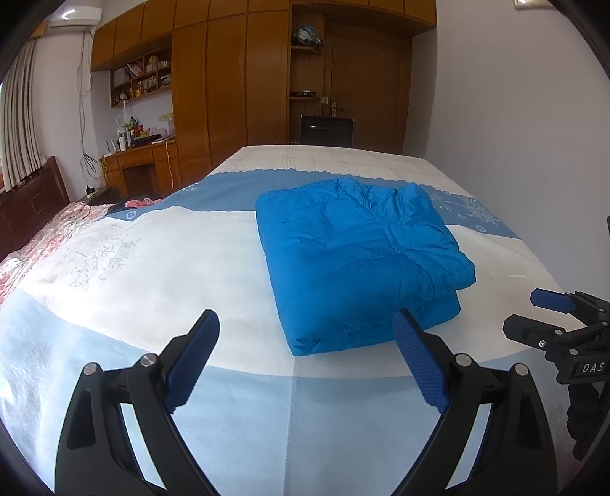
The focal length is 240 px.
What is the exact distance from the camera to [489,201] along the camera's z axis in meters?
1.114

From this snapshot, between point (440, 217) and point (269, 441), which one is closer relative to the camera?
point (269, 441)

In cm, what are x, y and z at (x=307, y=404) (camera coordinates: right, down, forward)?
(0.1, 14.5, 18.8)

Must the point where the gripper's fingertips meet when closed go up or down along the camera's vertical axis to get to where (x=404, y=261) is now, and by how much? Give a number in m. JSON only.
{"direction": "up", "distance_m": 0.025}

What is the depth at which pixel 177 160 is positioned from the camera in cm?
191.3

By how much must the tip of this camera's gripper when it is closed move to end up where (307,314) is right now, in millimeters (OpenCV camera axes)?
(2, 18, 60)

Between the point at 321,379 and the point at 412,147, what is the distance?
2590 mm

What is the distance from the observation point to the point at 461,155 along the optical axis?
4.444 ft

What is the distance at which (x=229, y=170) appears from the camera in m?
0.739

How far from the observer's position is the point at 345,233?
262 mm

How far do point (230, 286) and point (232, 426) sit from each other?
0.626 feet

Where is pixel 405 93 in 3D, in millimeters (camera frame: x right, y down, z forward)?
(1121, -1775, 2043)

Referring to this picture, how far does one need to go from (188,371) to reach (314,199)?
279 mm

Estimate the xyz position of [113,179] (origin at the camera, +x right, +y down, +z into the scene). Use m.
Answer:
(-2.159, -0.802, 1.899)

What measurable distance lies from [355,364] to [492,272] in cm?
33.8

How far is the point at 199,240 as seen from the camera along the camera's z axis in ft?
1.305

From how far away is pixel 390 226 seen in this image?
26.4 cm

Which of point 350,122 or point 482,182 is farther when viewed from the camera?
point 350,122

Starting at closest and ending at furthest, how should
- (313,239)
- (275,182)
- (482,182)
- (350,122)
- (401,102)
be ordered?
(313,239) < (275,182) < (482,182) < (350,122) < (401,102)

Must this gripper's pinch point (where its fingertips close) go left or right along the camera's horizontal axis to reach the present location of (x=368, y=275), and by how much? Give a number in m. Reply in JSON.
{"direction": "right", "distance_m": 0.056}

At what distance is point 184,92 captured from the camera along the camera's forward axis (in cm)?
153.1

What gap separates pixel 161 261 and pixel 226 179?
1.251 feet

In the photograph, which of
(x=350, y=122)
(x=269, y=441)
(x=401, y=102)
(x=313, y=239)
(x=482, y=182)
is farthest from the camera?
(x=401, y=102)

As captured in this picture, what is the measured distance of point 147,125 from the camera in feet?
6.880

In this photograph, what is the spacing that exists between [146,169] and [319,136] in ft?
6.001

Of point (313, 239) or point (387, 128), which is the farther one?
point (387, 128)

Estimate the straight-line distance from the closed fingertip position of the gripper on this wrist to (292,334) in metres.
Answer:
0.076
